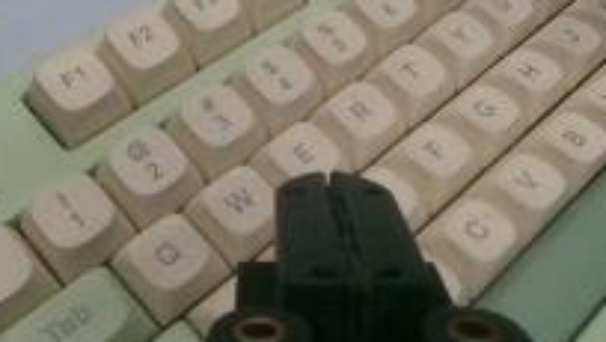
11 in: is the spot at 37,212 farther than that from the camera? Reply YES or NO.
NO.
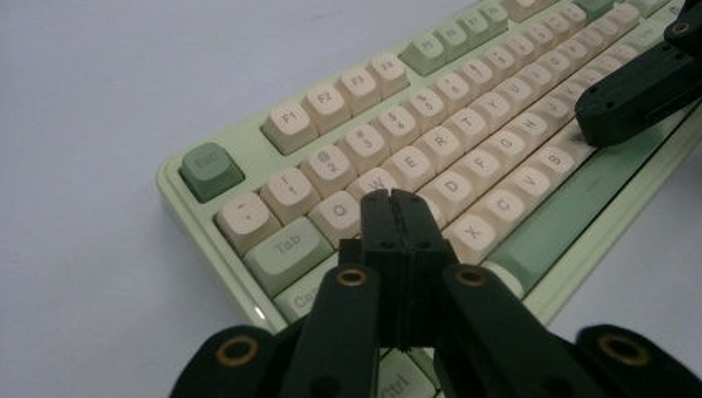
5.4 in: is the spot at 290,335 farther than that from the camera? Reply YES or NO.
NO.
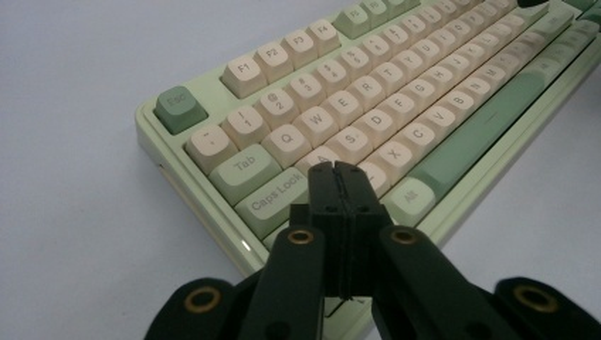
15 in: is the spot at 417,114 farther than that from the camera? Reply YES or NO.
NO.
